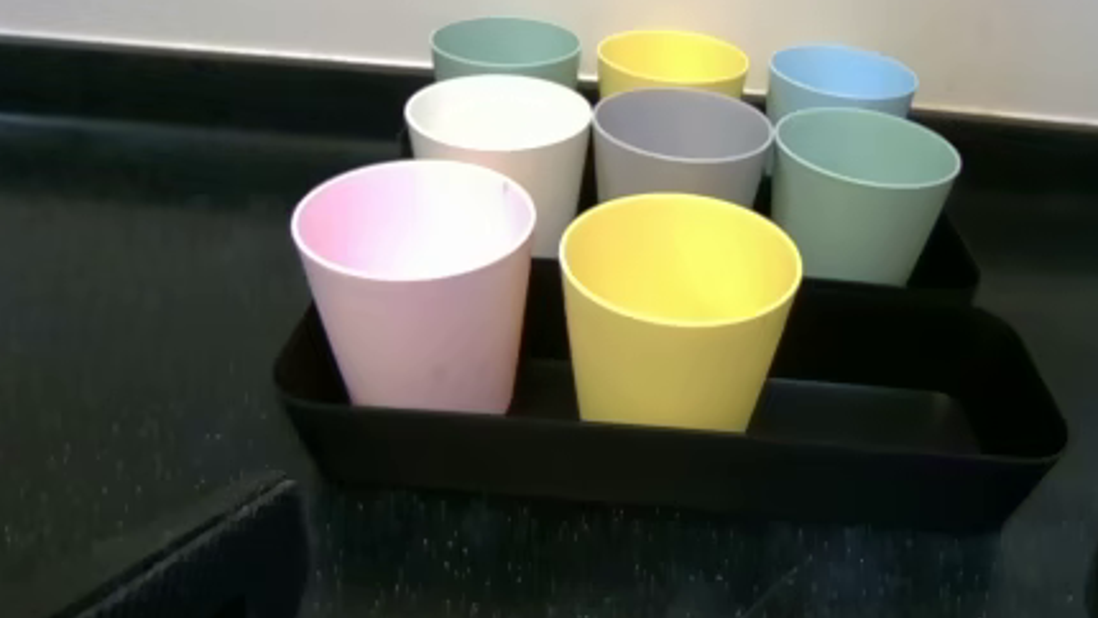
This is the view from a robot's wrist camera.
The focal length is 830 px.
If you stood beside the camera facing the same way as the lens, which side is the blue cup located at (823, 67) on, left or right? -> Right
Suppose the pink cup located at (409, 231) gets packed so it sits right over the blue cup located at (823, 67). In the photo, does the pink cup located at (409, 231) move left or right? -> Right
